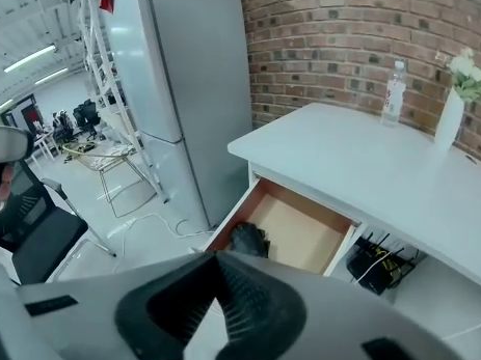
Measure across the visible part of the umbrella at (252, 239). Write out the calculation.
Real span ≈ 11.0 cm
Edges: (231, 235), (269, 243)
Span in the image = √((269 − 231)² + (243 − 235)²) = 39 px
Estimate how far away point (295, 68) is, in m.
0.635
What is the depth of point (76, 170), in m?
2.122
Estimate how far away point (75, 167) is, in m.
2.237
